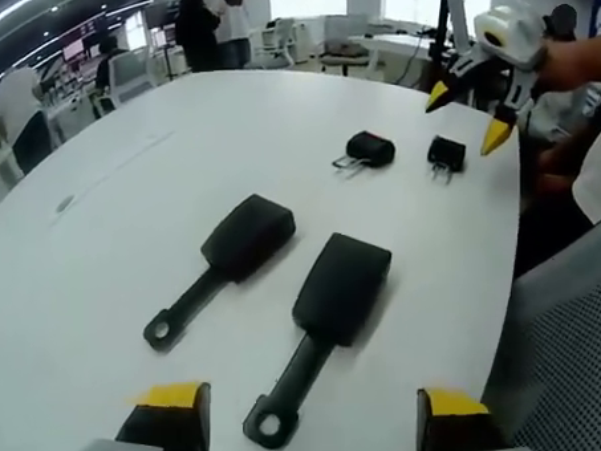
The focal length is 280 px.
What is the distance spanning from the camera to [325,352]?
6.91 inches

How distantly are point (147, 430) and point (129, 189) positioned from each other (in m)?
0.356

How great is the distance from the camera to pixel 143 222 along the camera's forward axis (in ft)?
0.936

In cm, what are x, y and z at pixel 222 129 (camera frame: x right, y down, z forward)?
(-13.0, -16.2, 43.8)

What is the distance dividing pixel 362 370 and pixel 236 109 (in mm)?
494

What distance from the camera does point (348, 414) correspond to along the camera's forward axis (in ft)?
0.476

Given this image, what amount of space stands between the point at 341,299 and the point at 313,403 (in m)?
0.073

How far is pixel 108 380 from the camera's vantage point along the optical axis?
6.26 inches

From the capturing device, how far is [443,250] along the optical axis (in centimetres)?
23.6

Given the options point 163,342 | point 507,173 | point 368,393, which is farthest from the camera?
point 507,173

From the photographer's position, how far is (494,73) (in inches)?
10.00

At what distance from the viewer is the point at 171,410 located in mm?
73

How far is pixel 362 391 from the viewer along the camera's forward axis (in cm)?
15.5

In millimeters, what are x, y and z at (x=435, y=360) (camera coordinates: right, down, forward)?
(95, 93, 165)

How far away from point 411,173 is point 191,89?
2.106ft

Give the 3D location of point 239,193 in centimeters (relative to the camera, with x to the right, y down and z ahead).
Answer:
(-6.8, -3.7, 30.7)

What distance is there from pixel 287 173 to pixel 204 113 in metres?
0.297

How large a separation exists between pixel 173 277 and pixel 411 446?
0.753 ft

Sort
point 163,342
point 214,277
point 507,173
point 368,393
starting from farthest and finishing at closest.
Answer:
point 507,173 > point 214,277 > point 163,342 > point 368,393

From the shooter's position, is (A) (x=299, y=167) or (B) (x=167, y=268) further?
(A) (x=299, y=167)

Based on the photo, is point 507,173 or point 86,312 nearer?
point 86,312

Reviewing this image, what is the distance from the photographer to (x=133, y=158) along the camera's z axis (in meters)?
0.407

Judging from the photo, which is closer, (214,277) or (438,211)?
(214,277)
